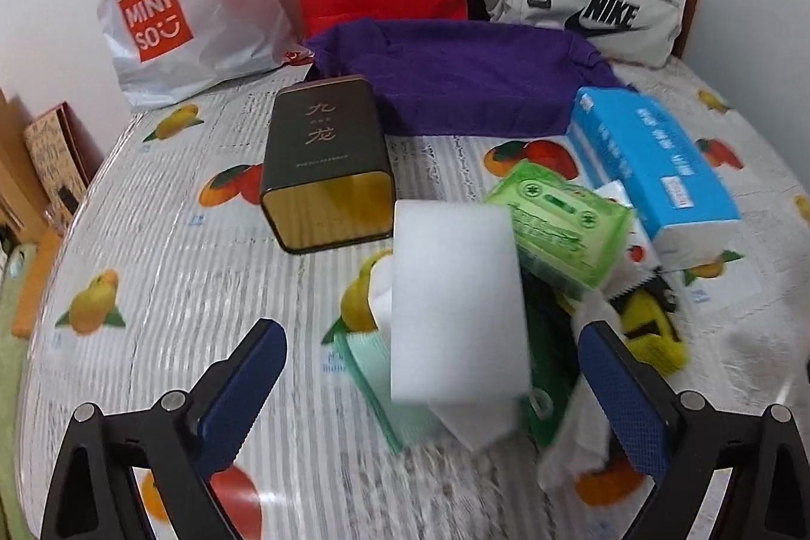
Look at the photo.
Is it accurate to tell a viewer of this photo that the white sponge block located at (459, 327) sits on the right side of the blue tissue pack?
no
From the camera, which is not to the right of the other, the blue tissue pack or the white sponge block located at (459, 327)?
the white sponge block
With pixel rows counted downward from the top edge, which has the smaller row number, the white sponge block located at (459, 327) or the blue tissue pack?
the blue tissue pack
